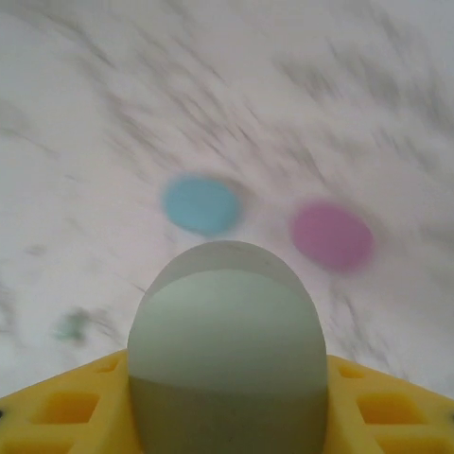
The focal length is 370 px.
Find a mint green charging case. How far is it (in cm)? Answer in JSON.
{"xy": [228, 350], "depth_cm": 7.0}
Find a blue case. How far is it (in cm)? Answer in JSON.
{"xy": [200, 204], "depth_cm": 28.4}
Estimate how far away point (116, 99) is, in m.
0.363
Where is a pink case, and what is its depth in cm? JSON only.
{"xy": [332, 235], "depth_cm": 26.2}
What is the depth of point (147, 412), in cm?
6.3
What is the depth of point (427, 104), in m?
0.313
